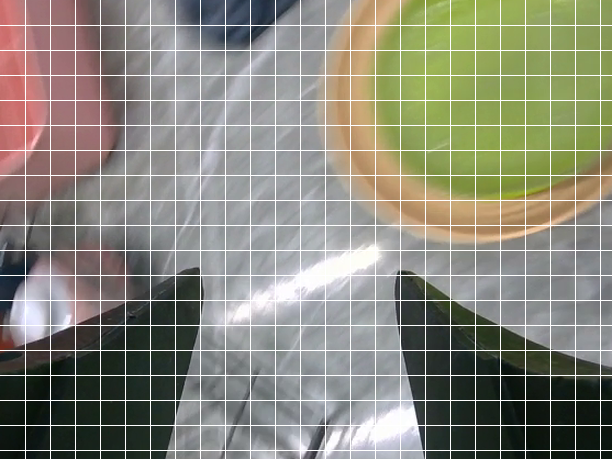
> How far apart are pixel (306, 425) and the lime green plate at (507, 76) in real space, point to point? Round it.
29 cm
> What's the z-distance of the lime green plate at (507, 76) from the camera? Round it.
25 cm
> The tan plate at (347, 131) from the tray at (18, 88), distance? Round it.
35 cm
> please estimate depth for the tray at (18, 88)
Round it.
43 cm
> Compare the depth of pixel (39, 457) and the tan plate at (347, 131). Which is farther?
the tan plate at (347, 131)
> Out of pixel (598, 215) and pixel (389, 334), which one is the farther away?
pixel (389, 334)
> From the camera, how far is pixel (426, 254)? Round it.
30 cm
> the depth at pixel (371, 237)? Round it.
32 cm
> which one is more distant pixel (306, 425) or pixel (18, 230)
pixel (18, 230)
